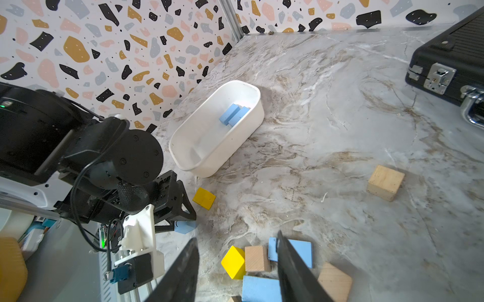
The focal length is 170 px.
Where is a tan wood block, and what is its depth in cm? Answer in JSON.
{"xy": [385, 179], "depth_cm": 21.9}
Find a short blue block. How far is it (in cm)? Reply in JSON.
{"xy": [303, 247], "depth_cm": 23.5}
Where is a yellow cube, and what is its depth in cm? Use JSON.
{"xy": [232, 262], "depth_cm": 25.0}
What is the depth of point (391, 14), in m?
0.40
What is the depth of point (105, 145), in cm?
15.6
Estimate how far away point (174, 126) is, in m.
0.61
